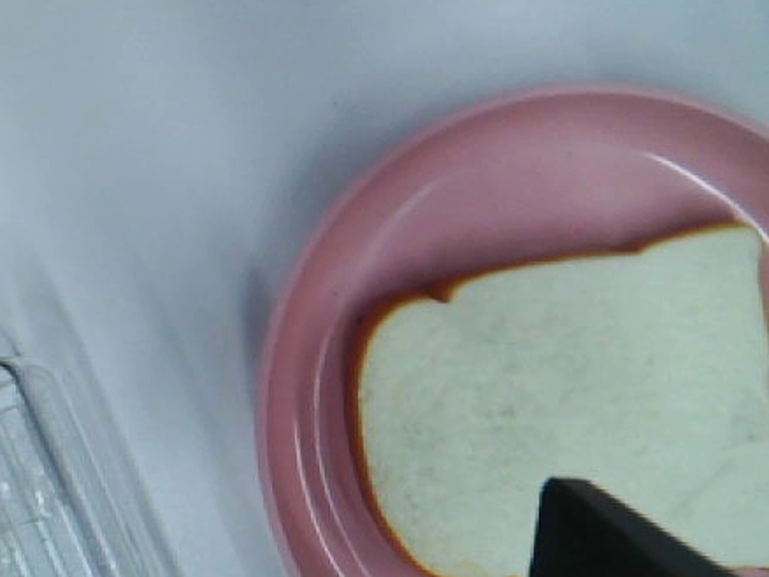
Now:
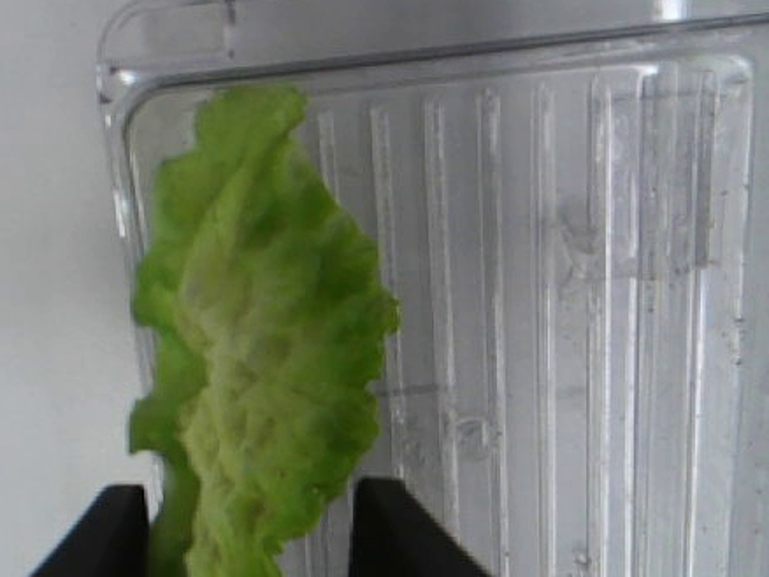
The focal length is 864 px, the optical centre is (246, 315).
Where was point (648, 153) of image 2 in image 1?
[7, 447]
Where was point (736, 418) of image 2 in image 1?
out of view
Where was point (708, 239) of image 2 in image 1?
[66, 485]
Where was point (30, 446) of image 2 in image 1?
out of view
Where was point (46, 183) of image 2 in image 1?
out of view
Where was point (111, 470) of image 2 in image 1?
out of view
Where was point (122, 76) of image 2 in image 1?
out of view
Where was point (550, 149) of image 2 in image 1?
out of view
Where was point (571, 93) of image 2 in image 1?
out of view
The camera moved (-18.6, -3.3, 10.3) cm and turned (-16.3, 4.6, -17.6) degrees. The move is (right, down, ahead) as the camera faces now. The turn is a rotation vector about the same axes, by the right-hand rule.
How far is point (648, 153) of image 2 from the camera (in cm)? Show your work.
In image 1: (7, 447)
Lens distortion: small
Without the rotation = (7, 447) rotated by (16.3, -4.6, 17.6) degrees = (-63, 111)
Parallax in x = -63 - 648 = -711 px
Pixels from centre = -63 - 246 = -309 px
Depth = (focal length * move right - pixels from centre * move ahead) / parallax = (864 * (-18.6) - (-309) * 10.3) / (-711) = (-16070.4 - (-3182.7)) / (-711) = -12887.7 / (-711) = 18.1 cm
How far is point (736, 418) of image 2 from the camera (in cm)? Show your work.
In image 1: out of view, so can't triangulate
Depth ≈ 19.8 cm
